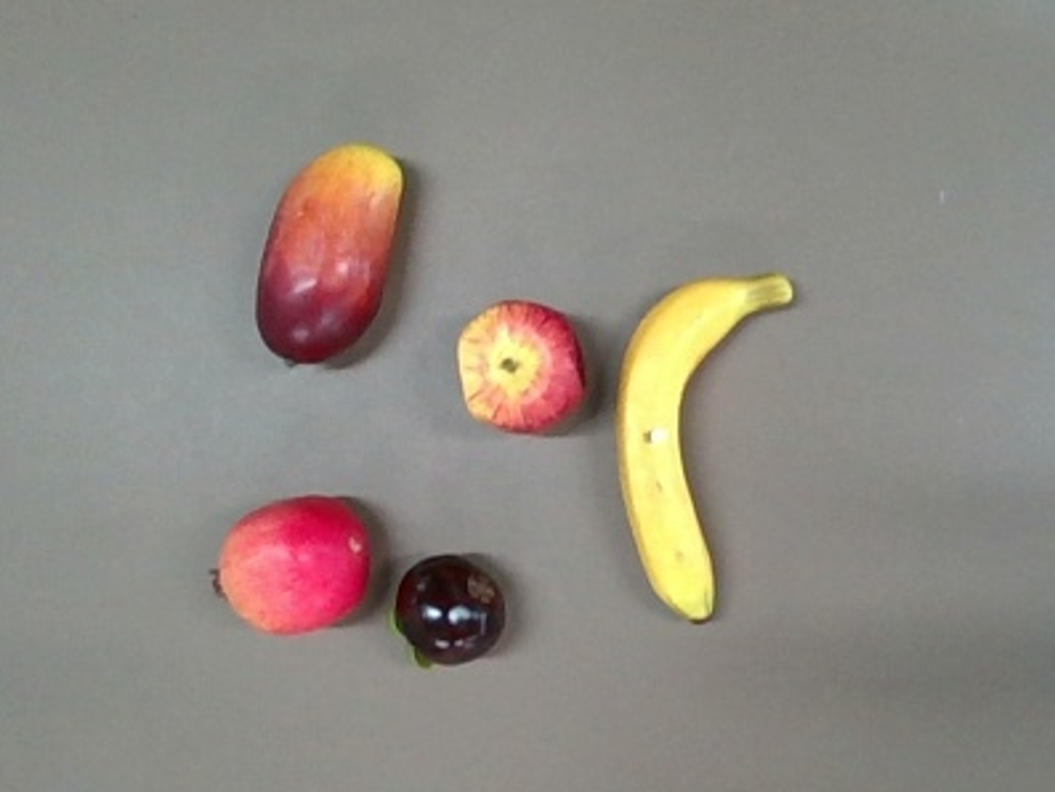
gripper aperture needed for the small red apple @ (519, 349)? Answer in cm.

I'd estimate 6 centimeters.

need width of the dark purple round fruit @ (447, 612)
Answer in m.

0.06 meters, roughly.

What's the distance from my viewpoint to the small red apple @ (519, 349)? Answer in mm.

It's 522 millimeters away.

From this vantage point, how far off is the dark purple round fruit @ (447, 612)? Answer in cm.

55 centimeters, roughly.

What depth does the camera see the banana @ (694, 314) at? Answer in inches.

Close to 21 inches.

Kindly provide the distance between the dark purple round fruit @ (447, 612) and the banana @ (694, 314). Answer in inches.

It's about 8 inches.

